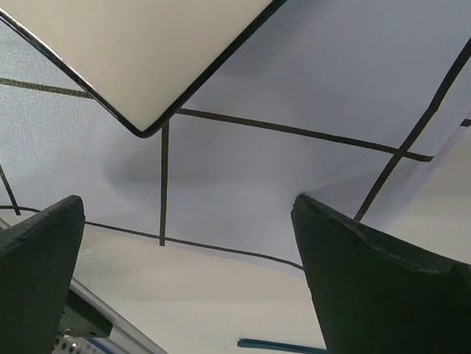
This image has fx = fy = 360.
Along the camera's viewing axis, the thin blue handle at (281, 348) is 26.4 centimeters out.
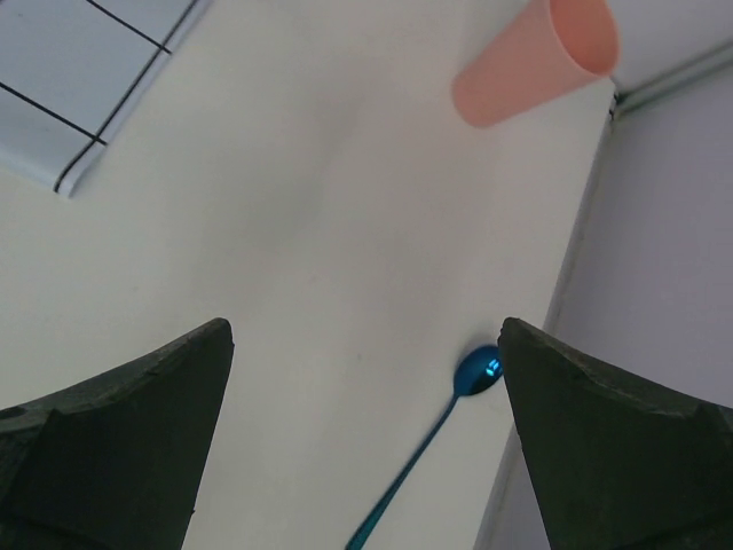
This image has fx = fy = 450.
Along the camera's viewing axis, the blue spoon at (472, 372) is 38.9 centimeters out.
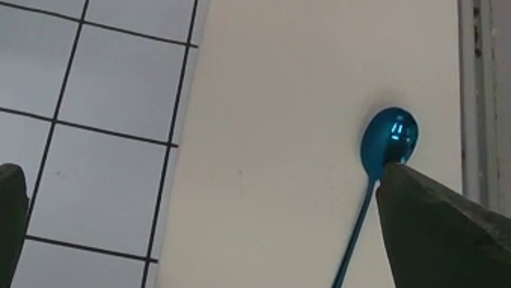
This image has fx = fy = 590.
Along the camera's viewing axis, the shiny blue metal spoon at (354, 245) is 42.1 centimeters out.
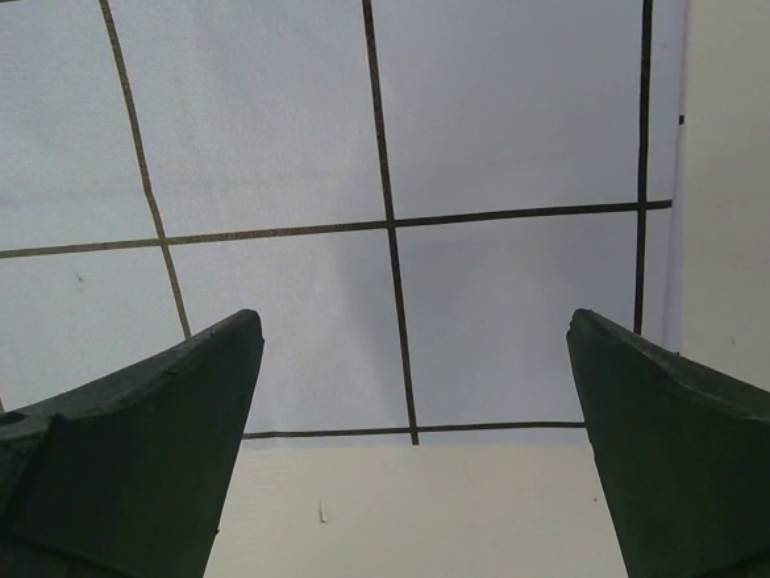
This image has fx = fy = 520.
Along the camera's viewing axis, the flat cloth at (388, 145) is 16.9 centimeters out.
